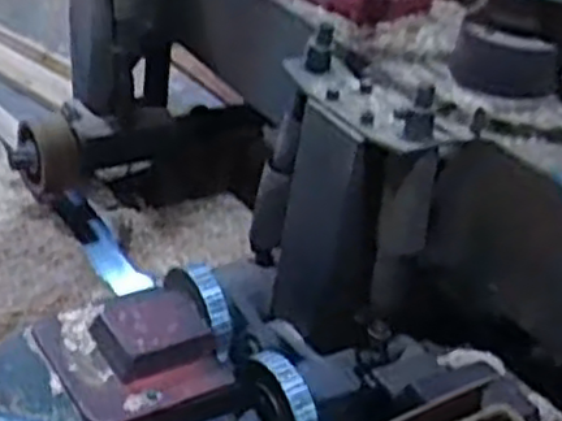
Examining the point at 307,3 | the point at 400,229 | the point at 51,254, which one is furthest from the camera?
the point at 51,254

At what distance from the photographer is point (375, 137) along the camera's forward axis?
0.784 metres

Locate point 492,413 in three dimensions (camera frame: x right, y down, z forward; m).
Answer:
(0.132, 0.129, 0.583)

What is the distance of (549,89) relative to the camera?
0.883m

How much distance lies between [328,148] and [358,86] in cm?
6.7

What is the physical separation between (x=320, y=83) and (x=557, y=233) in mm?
243

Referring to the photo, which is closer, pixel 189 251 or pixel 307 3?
pixel 307 3

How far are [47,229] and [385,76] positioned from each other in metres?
0.508

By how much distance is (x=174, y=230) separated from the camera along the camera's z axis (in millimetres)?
1179

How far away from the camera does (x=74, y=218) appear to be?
1186 mm

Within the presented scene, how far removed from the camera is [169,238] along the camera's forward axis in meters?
1.155

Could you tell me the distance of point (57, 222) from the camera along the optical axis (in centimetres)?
117.2

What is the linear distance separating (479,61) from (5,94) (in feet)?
3.295

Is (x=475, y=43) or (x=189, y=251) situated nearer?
(x=475, y=43)

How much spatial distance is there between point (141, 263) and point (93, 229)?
9.4 cm

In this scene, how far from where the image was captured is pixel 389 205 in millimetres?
800

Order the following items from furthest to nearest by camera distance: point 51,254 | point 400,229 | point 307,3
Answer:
1. point 51,254
2. point 307,3
3. point 400,229

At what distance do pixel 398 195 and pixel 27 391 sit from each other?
0.366 m

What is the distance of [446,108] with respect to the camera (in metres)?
0.856

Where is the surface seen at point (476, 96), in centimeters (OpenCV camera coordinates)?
(17.5, -10.2, 87.6)

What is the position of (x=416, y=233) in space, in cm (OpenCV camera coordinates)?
(11.7, 2.1, 81.7)

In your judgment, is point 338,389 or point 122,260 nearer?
point 338,389

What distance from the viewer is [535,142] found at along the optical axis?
82.5 centimetres
